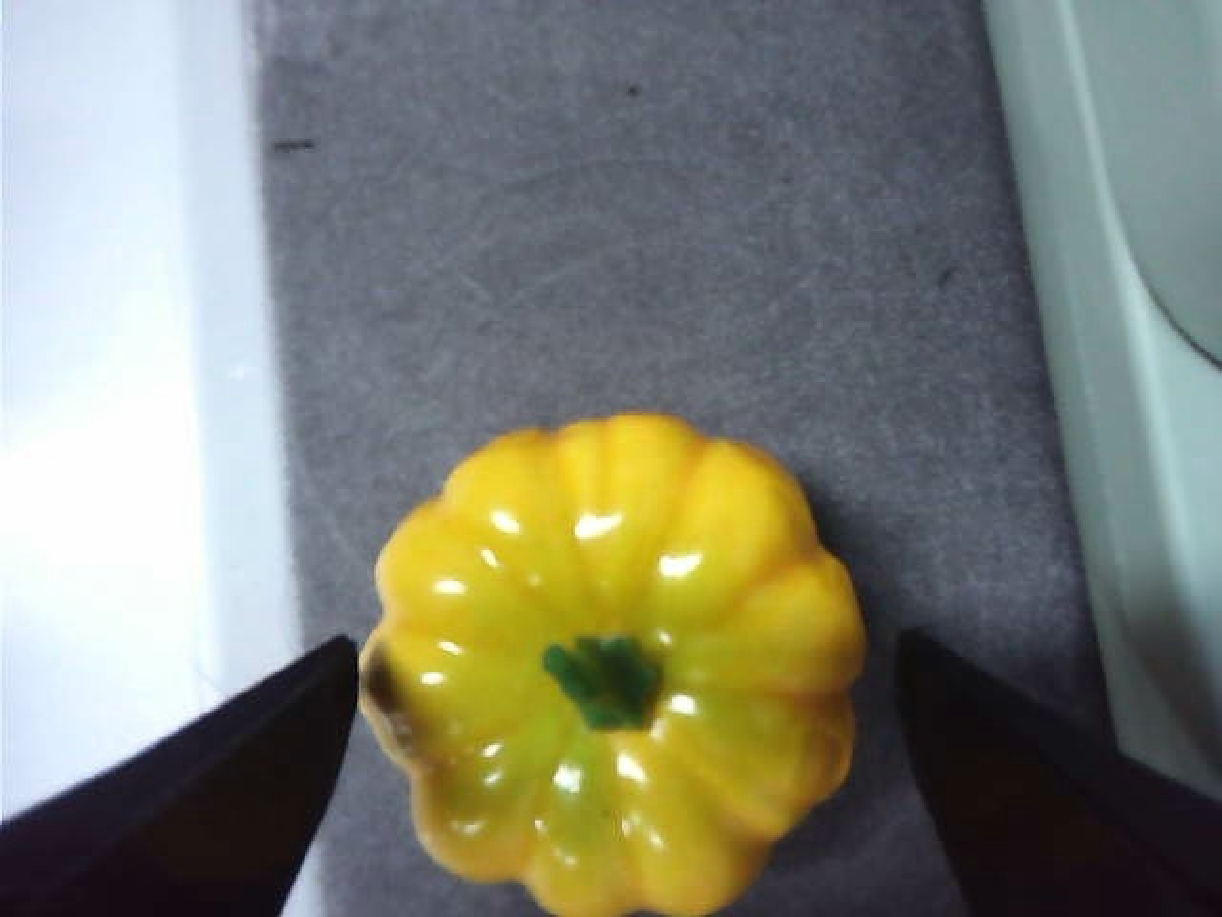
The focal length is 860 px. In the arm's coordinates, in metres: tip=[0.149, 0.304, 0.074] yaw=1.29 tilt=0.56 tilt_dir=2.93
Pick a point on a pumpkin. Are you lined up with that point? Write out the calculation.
Pumpkin: at (615, 660)
Where the gripper would land: (633, 662)
Error right in the image ≈ -0.002 m
Error up in the image ≈ 0.000 m
Image right, in the arm's axes = (cos(yaw), sin(yaw)) = (cos(1.29), sin(1.29)) = (0.277, 0.961)
Image up, in the arm's axes = (-sin(yaw), cos(yaw)) = (-0.961, 0.277)
Move = error right * image right + error up * image up = -0.002 * (0.277, 0.961) + 0.000 * (-0.961, 0.277) = (-0.001, -0.002) m
Target = tip + move = (0.149, 0.304) + (-0.001, -0.002) = (0.148, 0.302) m
Length of the move = sqrt((-0.001)^2 + (-0.002)^2) = 0.002 m
Lined up (within 0.02 m)? 0.002 < 0.02, so yes
